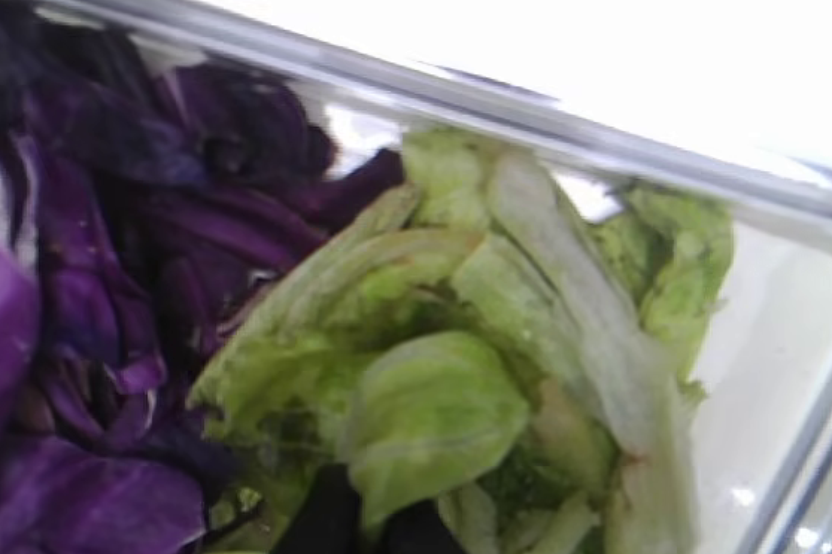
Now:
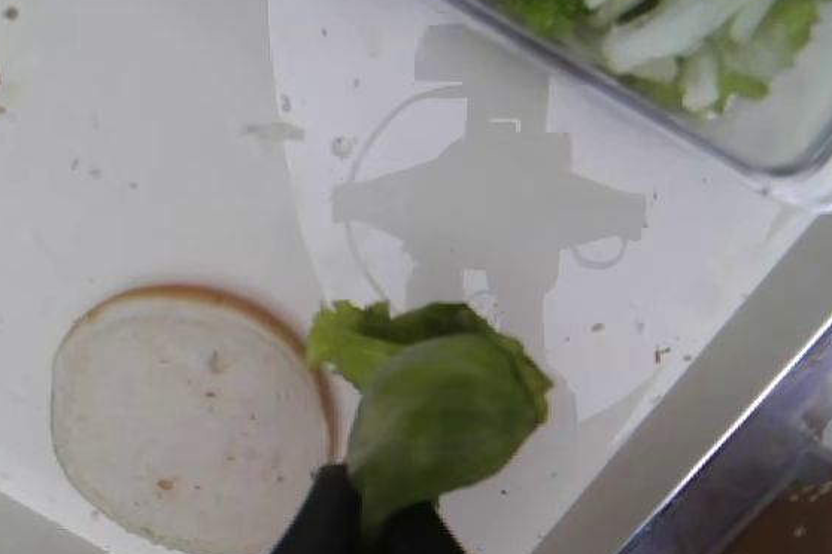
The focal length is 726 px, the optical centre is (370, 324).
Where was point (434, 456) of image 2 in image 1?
moved
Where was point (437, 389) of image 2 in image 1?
moved
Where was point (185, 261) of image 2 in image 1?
out of view
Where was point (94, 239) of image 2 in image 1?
out of view
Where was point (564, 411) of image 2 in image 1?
out of view
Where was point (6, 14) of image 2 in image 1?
out of view
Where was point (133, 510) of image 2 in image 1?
out of view
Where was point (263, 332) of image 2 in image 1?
out of view
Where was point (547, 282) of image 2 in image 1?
out of view
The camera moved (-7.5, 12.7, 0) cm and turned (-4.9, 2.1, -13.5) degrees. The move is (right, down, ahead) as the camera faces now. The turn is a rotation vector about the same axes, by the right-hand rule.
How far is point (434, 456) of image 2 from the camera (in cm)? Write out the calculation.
In image 1: it moved, so can't triangulate
Depth by eye ≈ 10.7 cm
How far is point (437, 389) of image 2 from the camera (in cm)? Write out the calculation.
In image 1: it moved, so can't triangulate
Depth by eye ≈ 11.1 cm
